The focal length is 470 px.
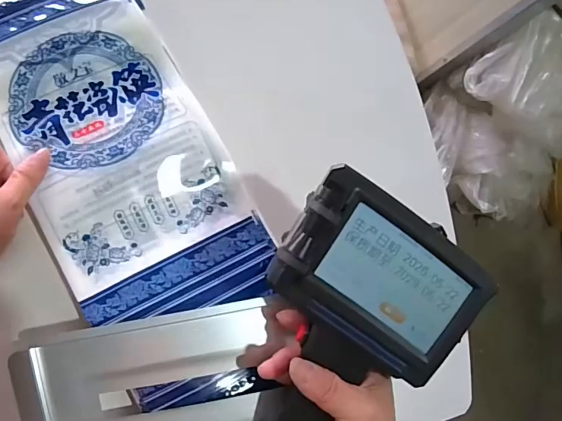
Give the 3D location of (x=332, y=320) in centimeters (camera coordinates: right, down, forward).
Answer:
(3.5, 7.0, 29.9)

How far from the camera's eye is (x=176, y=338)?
1.057 ft

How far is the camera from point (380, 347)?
299 mm

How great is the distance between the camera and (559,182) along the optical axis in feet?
4.56

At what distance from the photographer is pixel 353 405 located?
28.4cm

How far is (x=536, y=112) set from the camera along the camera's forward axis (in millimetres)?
887

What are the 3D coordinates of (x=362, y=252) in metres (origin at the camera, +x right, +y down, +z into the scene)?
(0.052, 0.025, 0.294)

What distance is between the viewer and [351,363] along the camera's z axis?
306 millimetres

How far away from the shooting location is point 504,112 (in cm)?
96.1

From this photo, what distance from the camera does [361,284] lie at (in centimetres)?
29.6

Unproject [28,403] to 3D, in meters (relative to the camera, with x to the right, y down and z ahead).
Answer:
(-0.171, 0.132, 0.268)

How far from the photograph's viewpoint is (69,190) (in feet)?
1.05
